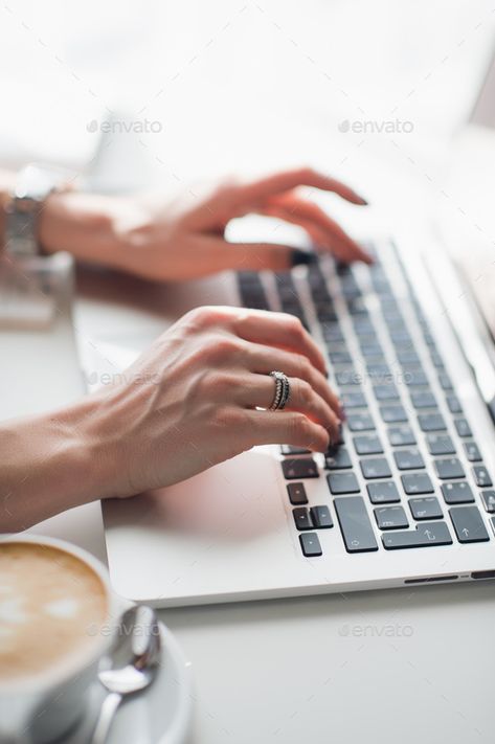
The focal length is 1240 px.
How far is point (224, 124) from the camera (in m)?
0.916
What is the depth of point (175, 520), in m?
0.622
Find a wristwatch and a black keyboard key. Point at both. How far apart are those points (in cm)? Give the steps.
Wristwatch: pixel (31, 205), depth ≈ 77.0 cm
Black keyboard key: pixel (419, 537), depth ≈ 61.6 cm
Offset across the image ≈ 28.8 cm
Depth offset = 77.0 − 61.6 = 15.4 cm
Total distance = √(offset across the image² + depth offset²) = √(28.8² + 15.4²) = 32.7 cm
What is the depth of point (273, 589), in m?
0.597
